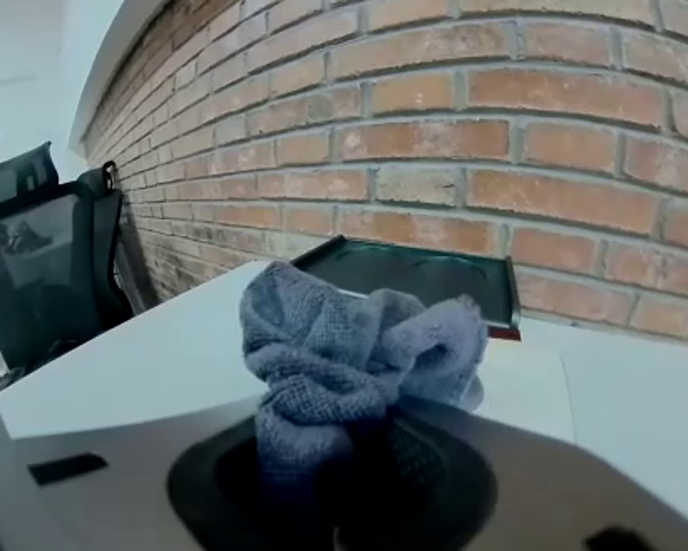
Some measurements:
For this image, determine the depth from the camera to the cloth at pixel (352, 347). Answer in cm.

8.4 cm.

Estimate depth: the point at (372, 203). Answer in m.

0.354 m.

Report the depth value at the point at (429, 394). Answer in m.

0.094 m.

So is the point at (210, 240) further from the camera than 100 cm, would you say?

No.

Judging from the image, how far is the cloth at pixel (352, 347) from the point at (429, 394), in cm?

4.0 cm.

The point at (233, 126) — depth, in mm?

437 mm.

